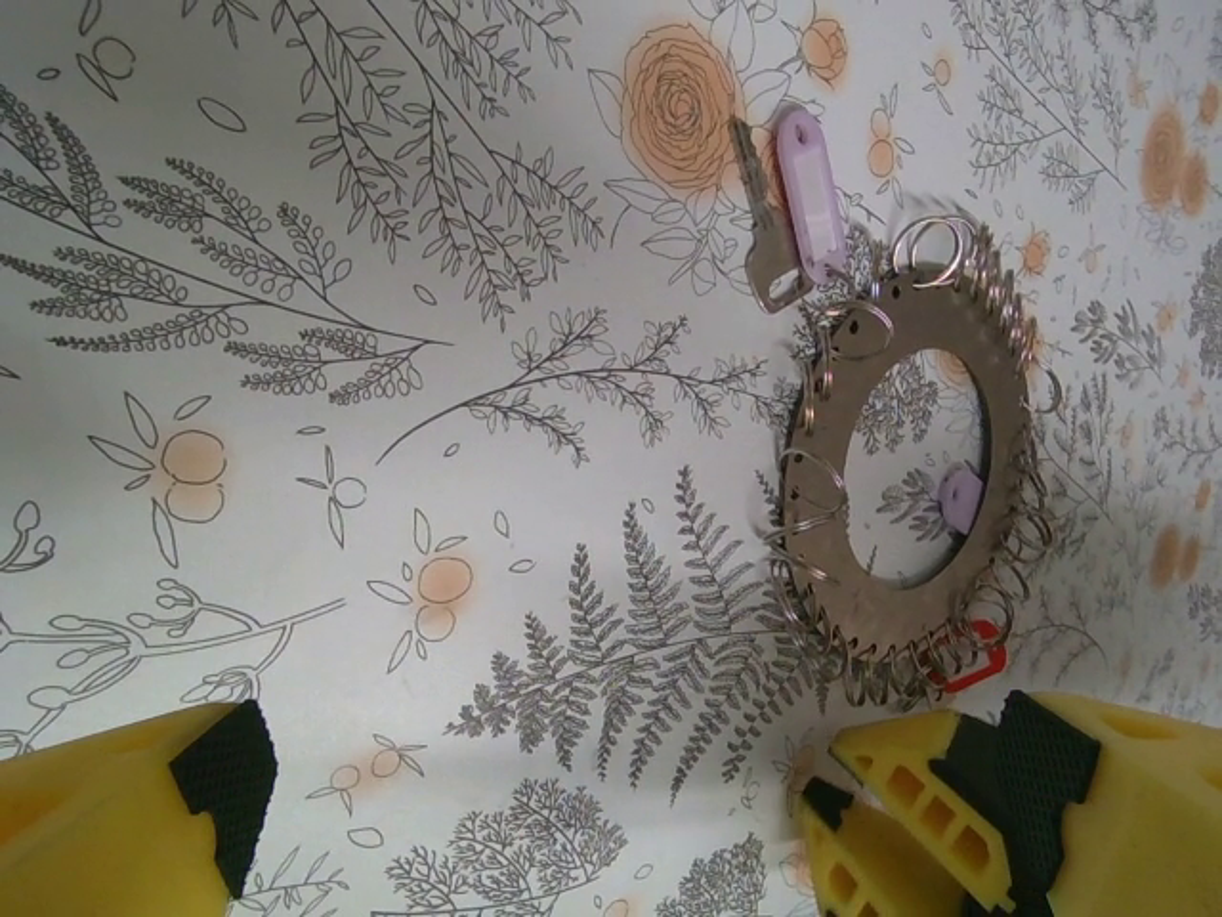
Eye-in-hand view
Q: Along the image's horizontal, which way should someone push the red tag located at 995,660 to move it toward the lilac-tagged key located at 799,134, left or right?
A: left
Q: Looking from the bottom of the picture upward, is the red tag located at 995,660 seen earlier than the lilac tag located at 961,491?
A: yes
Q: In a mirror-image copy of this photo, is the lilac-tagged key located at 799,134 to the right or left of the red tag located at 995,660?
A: right
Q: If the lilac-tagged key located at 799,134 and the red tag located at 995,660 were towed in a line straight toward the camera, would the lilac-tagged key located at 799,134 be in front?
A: yes
